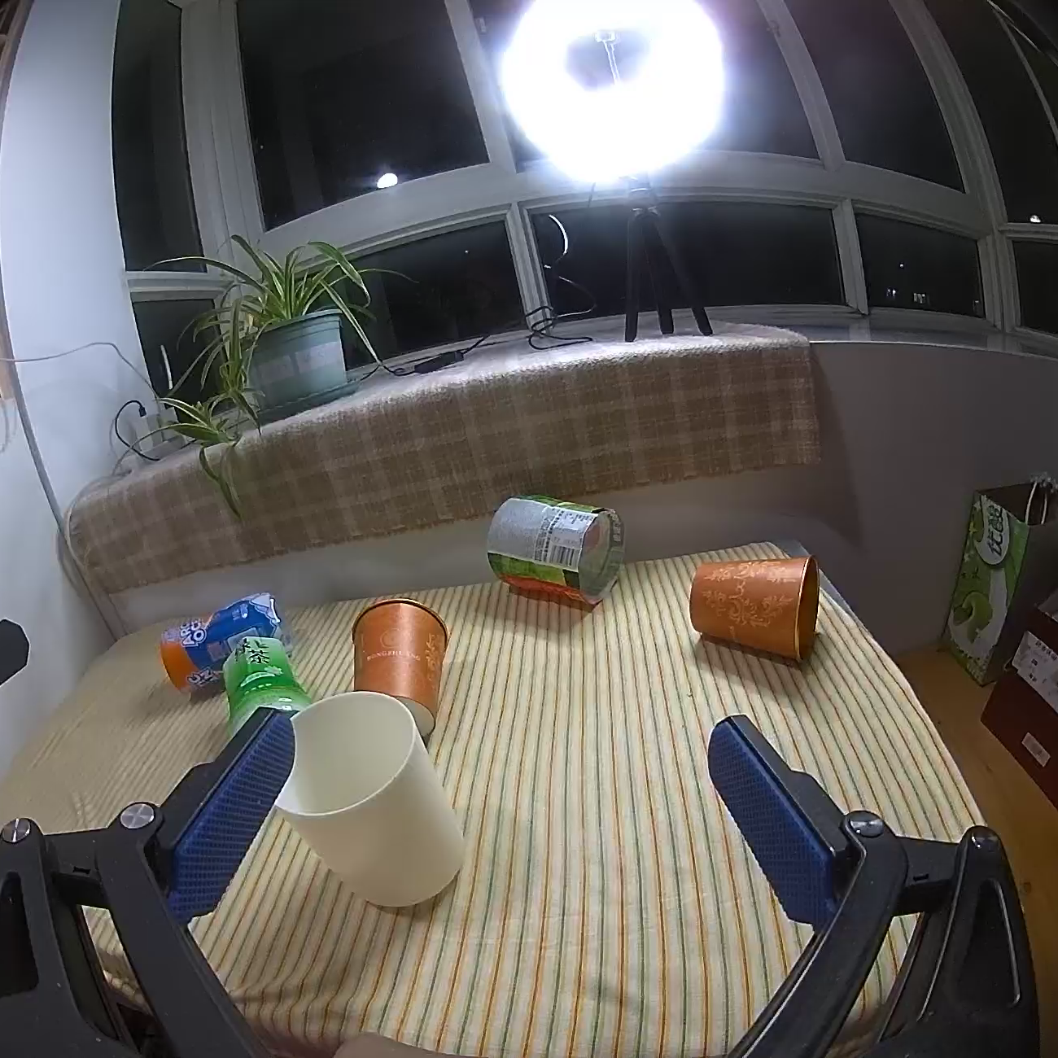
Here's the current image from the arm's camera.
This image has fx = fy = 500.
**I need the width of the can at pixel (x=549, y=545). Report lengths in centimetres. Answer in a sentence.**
The estimated width of the can at pixel (x=549, y=545) is 7.7 centimetres.

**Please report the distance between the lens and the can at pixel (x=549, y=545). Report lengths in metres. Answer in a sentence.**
The estimated depth of the can at pixel (x=549, y=545) from the camera is 0.400 metres.

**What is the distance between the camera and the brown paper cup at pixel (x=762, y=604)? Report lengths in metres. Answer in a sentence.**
Looking through the camera, the brown paper cup at pixel (x=762, y=604) is about 0.291 metres away.

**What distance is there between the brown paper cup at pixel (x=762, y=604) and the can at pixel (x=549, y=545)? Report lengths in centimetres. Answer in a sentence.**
Between the brown paper cup at pixel (x=762, y=604) and the can at pixel (x=549, y=545), the distance is 17.4 centimetres.

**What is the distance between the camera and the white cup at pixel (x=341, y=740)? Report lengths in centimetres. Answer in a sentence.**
The depth of the white cup at pixel (x=341, y=740) is 23.2 centimetres.

